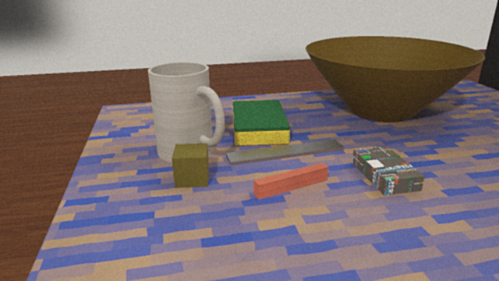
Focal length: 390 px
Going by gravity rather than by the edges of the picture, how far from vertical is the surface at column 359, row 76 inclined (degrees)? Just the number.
35
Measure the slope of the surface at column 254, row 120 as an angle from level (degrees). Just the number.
0
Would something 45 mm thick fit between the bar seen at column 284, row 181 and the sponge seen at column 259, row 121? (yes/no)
Yes.
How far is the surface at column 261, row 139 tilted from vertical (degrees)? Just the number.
0
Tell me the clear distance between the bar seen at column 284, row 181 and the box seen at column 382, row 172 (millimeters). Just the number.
44
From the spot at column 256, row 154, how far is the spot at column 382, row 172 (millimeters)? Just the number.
149
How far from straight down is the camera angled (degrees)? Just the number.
66
